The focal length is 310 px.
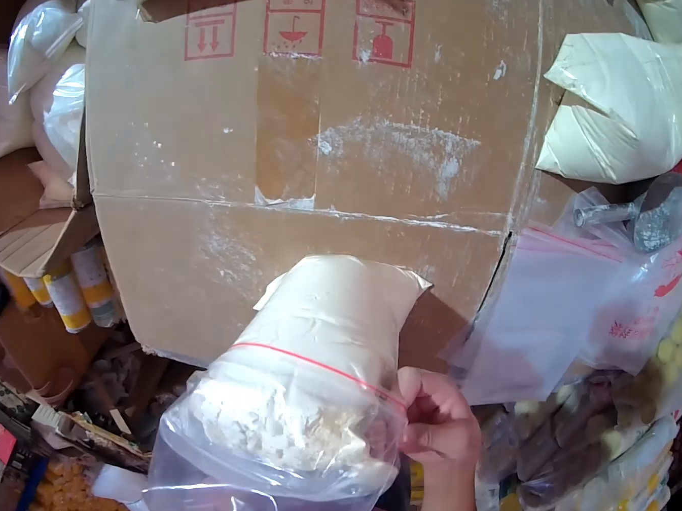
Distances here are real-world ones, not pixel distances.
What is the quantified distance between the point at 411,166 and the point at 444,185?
3.6 cm

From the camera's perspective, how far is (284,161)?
0.856 feet

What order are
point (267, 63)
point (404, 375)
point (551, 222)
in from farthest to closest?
point (551, 222)
point (267, 63)
point (404, 375)

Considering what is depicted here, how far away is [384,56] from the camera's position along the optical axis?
0.708ft

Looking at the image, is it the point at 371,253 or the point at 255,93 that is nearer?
the point at 255,93

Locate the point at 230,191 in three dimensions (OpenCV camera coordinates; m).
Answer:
(-0.101, -0.059, 0.272)

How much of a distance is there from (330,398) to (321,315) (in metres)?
0.060

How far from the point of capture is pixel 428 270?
31.7cm

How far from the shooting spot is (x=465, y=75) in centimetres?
22.1

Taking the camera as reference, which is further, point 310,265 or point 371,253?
point 371,253

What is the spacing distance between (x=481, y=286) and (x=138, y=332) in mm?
467

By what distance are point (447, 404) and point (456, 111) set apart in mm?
238

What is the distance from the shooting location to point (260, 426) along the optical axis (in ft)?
0.529

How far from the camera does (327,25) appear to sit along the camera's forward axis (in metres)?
0.203

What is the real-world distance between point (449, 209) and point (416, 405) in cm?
17.7

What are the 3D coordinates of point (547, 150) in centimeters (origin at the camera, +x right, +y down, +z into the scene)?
(20.6, -10.0, 24.5)

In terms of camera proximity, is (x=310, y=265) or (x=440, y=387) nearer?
(x=440, y=387)

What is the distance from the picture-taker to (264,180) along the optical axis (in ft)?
0.882

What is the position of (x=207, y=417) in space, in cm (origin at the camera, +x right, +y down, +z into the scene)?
(-8.3, 10.5, 16.8)

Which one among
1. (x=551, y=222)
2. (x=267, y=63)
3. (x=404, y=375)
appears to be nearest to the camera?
(x=404, y=375)

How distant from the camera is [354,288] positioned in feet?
0.803

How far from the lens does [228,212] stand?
28.5 cm

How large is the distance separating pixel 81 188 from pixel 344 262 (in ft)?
1.132
